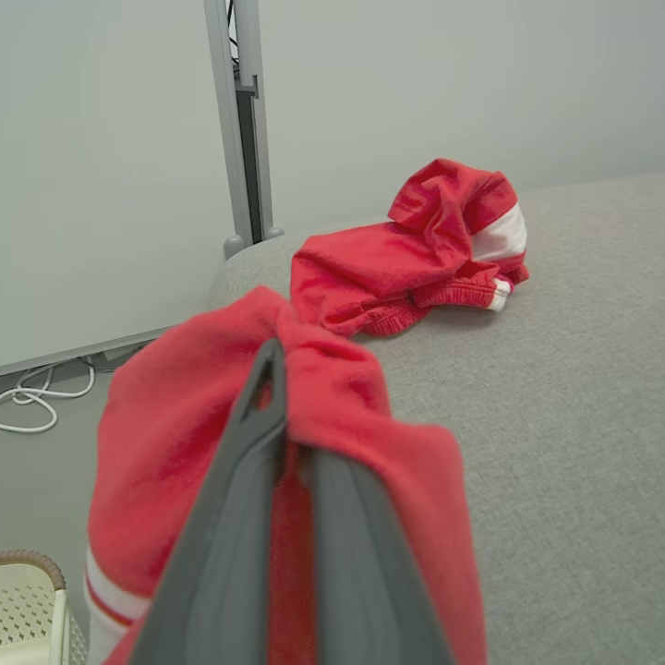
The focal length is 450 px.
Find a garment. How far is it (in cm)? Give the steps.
Position in the image: (441, 257)
Edge pixels: (291, 273), (524, 223)
Size in pixels = √((524 − 291)² + (273 − 223)²) = 238 px
Physical size ≈ 18.7 cm
Depth = focal length × physical size ÷ size in pixels = 450 × 18.7 ÷ 238 = 35.4 cm
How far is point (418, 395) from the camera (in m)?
0.300
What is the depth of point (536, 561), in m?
0.219
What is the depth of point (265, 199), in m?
0.811
